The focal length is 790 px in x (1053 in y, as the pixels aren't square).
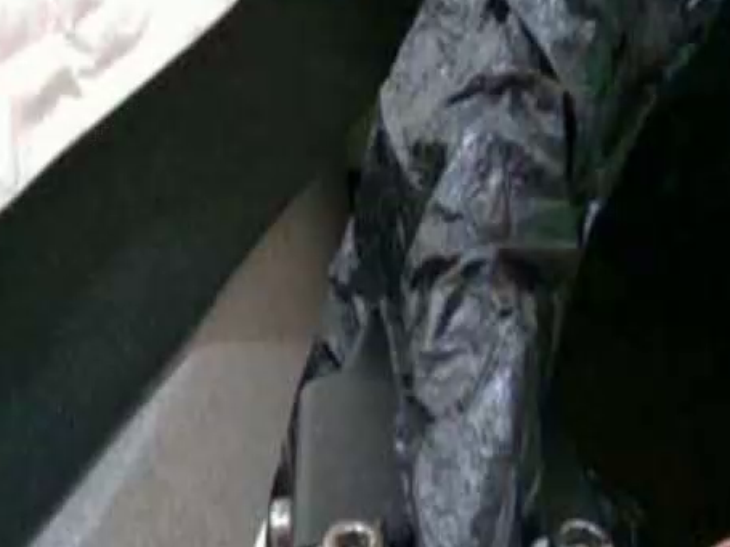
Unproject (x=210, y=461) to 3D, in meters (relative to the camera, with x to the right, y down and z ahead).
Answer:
(-0.109, 0.100, 0.547)

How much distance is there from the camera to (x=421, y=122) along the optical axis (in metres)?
0.124

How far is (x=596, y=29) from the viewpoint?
0.409 feet

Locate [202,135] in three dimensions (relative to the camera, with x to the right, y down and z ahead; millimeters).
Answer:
(-109, -69, 534)

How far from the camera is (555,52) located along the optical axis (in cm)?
12.2

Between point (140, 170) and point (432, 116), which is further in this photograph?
point (140, 170)

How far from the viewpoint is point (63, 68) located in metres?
0.387

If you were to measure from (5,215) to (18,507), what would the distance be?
0.362 feet

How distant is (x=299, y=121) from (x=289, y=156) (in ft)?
0.095

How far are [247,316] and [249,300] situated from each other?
0.013m

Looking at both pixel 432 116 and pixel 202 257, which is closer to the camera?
pixel 432 116

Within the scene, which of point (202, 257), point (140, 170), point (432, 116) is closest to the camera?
point (432, 116)

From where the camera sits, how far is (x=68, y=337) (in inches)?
16.56

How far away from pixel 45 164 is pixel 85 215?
0.058m

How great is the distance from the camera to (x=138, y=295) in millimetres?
475

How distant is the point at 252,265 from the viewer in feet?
2.151

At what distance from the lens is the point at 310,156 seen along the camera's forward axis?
686 millimetres

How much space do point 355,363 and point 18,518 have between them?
12.95 inches

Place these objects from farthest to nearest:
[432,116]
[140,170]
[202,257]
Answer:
[202,257], [140,170], [432,116]

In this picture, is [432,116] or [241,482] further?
[241,482]

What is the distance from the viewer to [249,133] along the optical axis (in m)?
0.592

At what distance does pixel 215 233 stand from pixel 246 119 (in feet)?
0.244

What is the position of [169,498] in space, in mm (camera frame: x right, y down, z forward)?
(-124, 107, 488)
